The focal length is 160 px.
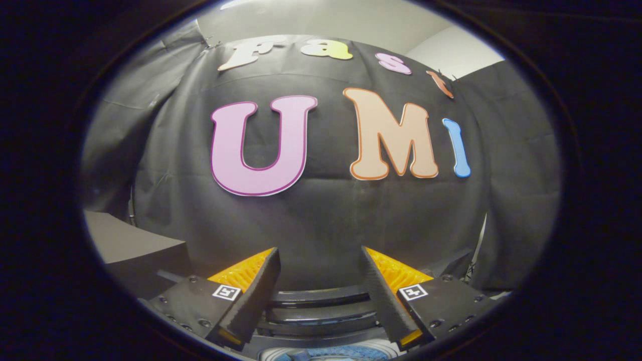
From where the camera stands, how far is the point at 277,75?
0.27m
